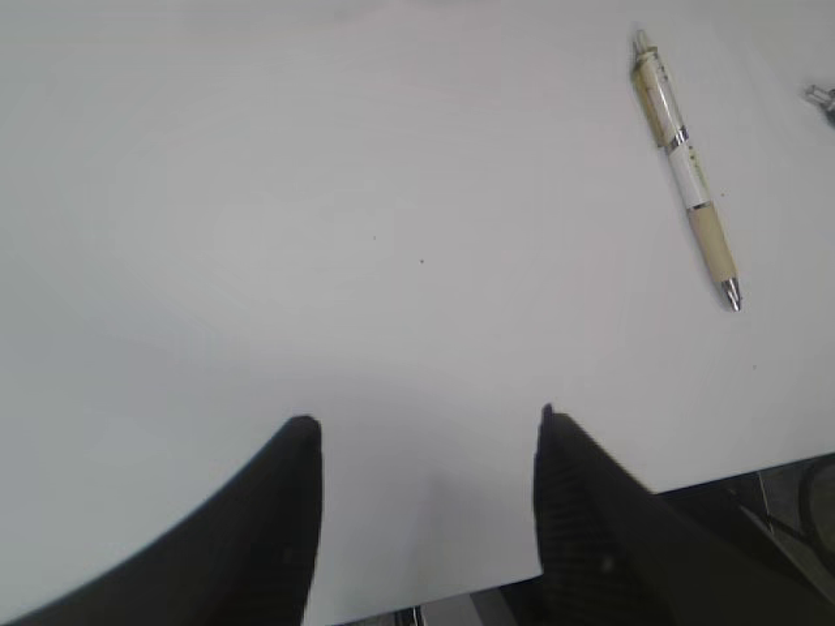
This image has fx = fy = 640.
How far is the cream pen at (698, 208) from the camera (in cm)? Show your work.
True size ~ 14.7 cm
Opposite edges: (635, 39), (737, 310)
Size in pixels = sqrt((737 - 635)**2 + (310 - 39)**2) = 290 px
Depth = focal length * true size / size in pixels = 640 * 14.7 / 290 = 32.4 cm
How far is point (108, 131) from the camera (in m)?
0.305
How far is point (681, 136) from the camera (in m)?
0.320
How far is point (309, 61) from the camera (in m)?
0.316
